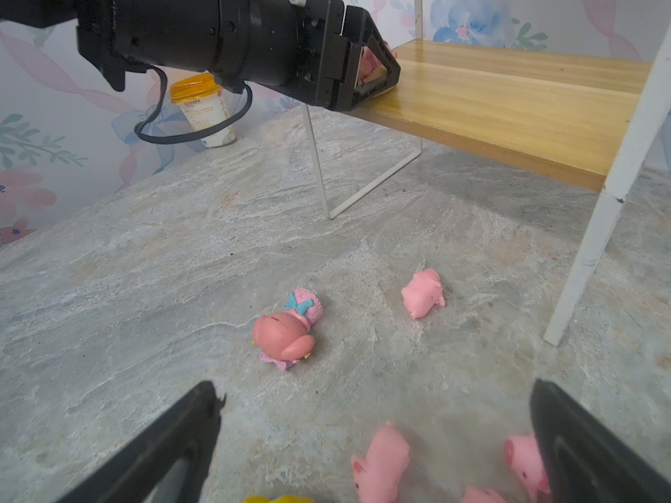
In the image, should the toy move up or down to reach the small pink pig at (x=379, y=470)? down
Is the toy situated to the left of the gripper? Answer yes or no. No
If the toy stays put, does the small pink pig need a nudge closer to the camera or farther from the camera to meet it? farther
